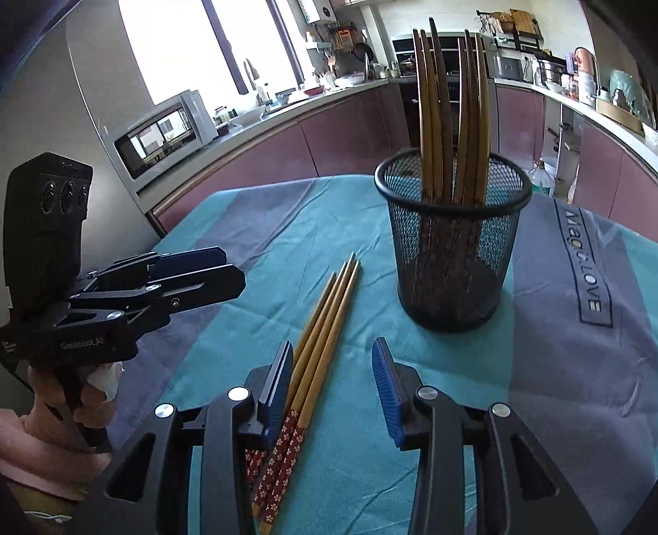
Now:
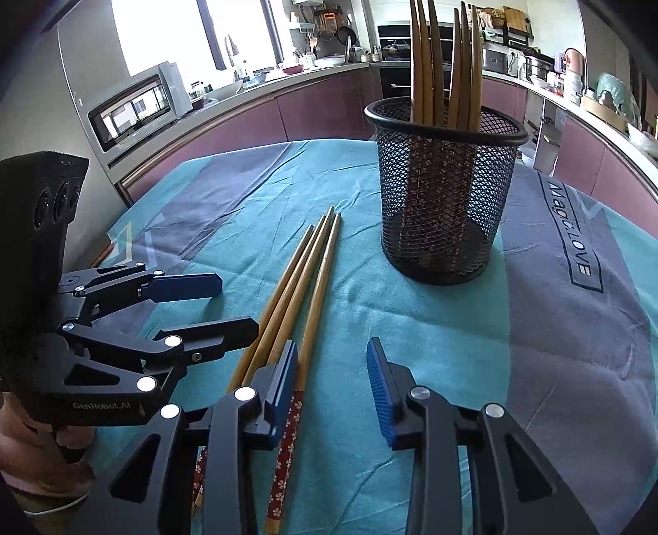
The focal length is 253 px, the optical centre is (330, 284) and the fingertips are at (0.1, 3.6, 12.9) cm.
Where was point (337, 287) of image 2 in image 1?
[356, 336]
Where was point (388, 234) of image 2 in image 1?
[402, 284]
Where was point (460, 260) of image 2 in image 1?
[468, 308]
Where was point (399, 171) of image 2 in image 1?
[409, 232]
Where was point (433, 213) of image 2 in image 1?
[442, 269]
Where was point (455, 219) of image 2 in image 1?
[463, 273]
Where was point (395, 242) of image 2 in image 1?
[408, 293]
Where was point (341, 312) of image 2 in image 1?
[358, 359]
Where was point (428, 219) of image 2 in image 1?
[437, 274]
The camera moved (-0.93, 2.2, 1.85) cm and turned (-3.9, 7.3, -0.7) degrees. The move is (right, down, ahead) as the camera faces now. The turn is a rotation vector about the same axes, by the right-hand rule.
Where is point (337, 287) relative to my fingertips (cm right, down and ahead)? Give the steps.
In image 1: (356, 336)
Lens distortion: small
Corrected for the turn = (356, 336) rotated by (3.9, -7.3, 0.7) degrees = (323, 318)
Shift in y = 318 - 287 = 31 px
Pixels from centre = 318 - 284 = 34 px
Depth = (focal length * move down - pixels from centre * move ahead) / shift = (253 * 2.2 - 34 * 1.85) / 31 = (556.6 - 62.9) / 31 = 493.7 / 31 = 15.9 cm
Right of the camera = (x - centre x) * depth / focal length = (337 - 330) * 15.9 / 253 = 0.4 cm
Down from the camera = (y - centre y) * depth / focal length = (287 - 284) * 15.9 / 253 = 0.2 cm
From the fingertips = (right, down, depth) - fingertips = (0.4, 0.2, 15.9) - (0.1, 3.6, 12.9) = (0.3, -3.4, 3.0) cm
Would the fingertips close on that exact spot? no
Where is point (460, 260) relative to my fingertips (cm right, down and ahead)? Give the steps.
In image 1: (468, 308)
Lens distortion: too large to triangulate
Depth by eye ≈ 13.2 cm
Right of the camera ≈ 7.5 cm
Down from the camera ≈ -1.4 cm
From the fingertips = (right, down, depth) - fingertips = (7.5, -1.4, 13.2) - (0.1, 3.6, 12.9) = (7.4, -5.0, 0.3) cm
Would the fingertips close on that exact spot? no
